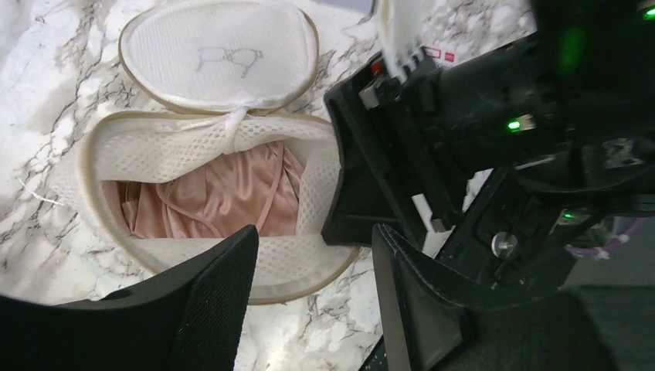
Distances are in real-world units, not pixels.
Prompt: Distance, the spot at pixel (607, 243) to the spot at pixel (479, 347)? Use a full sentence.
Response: Taking depth into account, the spot at pixel (607, 243) and the spot at pixel (479, 347) are 41.2 cm apart.

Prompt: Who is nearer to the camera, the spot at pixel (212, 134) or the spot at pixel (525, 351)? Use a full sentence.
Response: The nearer to the camera, of the spot at pixel (212, 134) and the spot at pixel (525, 351), is the spot at pixel (525, 351).

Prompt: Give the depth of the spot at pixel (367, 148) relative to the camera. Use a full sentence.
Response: In camera coordinates, the spot at pixel (367, 148) has a depth of 16.2 cm.

